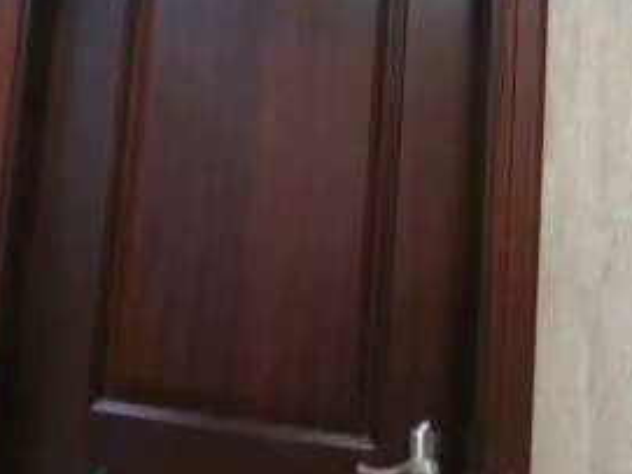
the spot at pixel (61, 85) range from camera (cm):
115.5
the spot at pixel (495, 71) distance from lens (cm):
111.4
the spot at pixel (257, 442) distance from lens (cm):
111.2
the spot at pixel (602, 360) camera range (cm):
106.2
